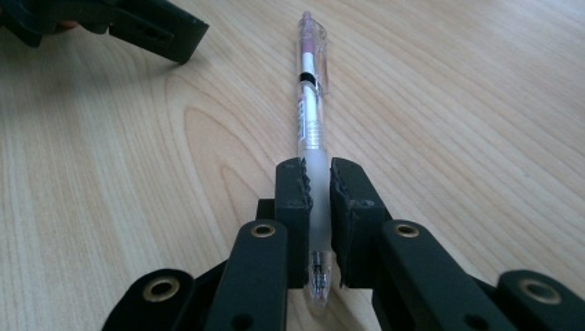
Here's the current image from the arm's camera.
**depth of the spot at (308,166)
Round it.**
About 10 cm

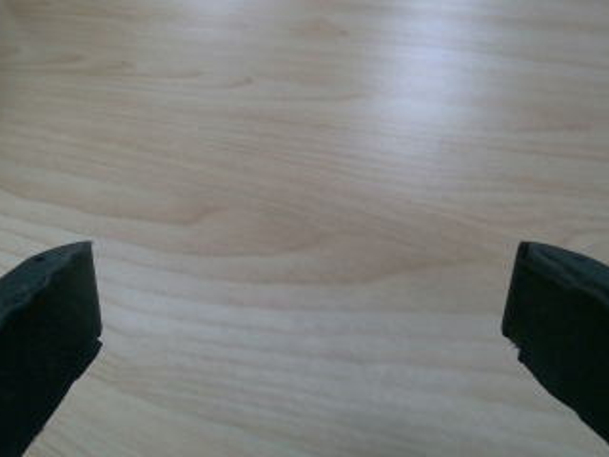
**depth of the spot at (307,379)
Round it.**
About 14 cm

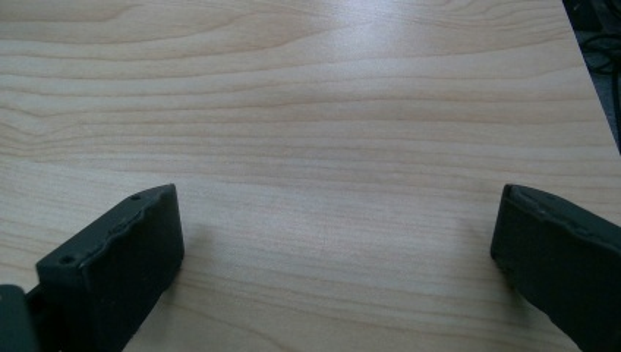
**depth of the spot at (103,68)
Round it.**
About 13 cm

